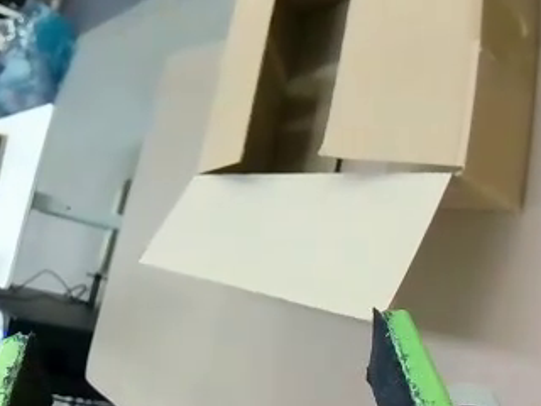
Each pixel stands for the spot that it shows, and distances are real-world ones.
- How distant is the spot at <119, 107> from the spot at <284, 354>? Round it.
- around 255 cm
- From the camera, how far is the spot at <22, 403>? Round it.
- around 12 cm
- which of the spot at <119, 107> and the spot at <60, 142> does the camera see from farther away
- the spot at <60, 142>
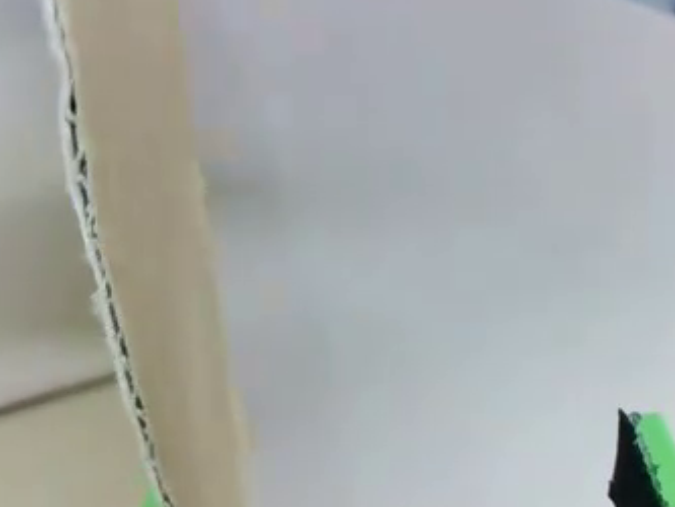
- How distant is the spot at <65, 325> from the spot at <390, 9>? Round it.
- around 19 cm
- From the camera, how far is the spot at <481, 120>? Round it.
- around 34 cm
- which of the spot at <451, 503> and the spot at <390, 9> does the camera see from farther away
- the spot at <451, 503>
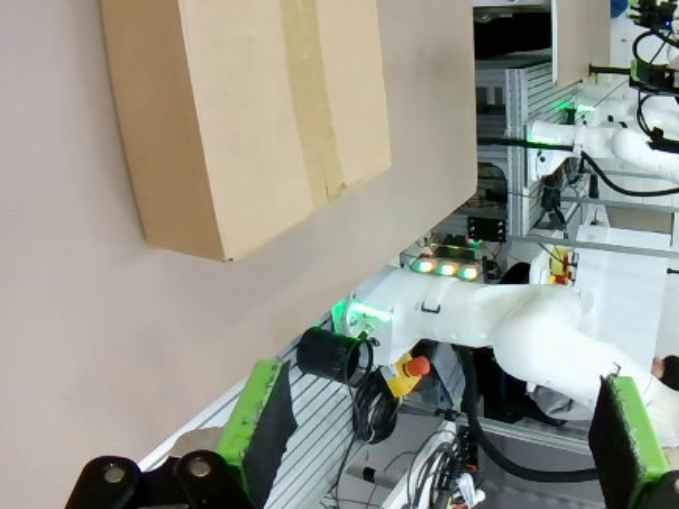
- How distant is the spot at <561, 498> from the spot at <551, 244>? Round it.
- around 176 cm
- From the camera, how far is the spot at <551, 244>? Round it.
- around 194 cm
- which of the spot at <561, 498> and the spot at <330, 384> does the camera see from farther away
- the spot at <561, 498>
